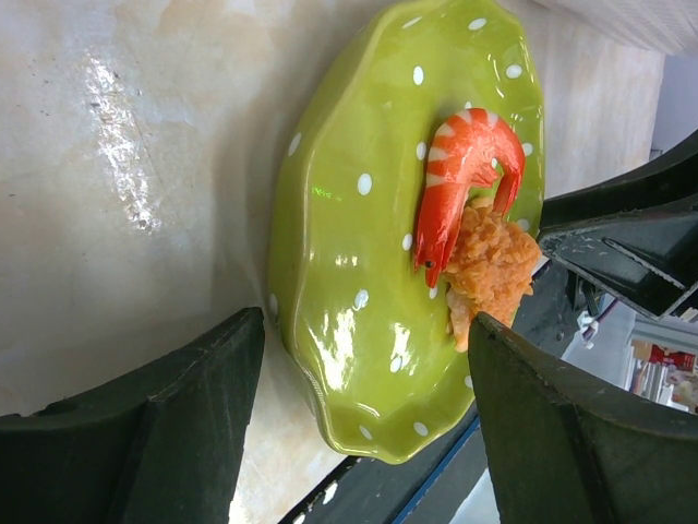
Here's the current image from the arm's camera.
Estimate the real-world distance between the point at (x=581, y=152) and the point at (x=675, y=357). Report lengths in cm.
70.7 cm
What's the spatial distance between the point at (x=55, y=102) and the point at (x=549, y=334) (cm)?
39.8 cm
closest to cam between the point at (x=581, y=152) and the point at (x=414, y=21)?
the point at (x=414, y=21)
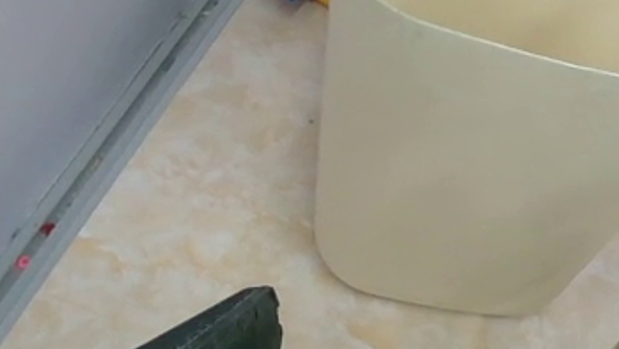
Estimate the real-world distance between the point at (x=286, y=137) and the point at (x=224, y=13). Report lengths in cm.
14.3 cm
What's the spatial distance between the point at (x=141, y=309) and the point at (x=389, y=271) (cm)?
15.6 cm
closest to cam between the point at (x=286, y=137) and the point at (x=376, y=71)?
the point at (x=376, y=71)
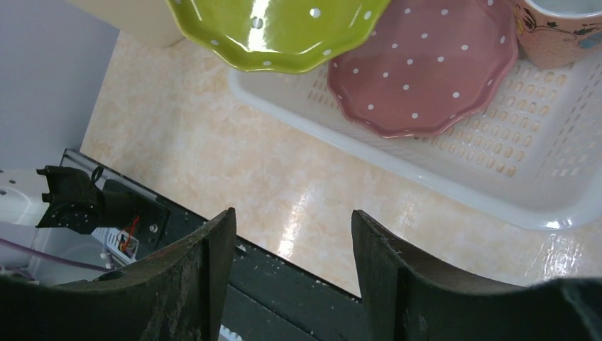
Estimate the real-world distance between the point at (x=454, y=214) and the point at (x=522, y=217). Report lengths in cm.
11.3 cm
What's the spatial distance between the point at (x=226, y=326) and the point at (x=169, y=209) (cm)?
21.4 cm
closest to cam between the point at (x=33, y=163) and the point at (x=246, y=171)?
the point at (x=246, y=171)
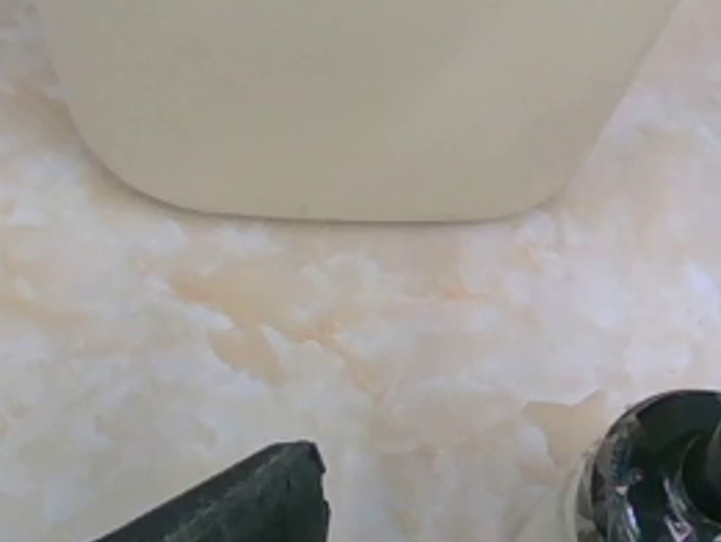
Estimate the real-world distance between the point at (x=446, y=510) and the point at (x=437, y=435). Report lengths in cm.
2.6 cm
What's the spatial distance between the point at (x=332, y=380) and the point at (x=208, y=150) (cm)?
8.4 cm
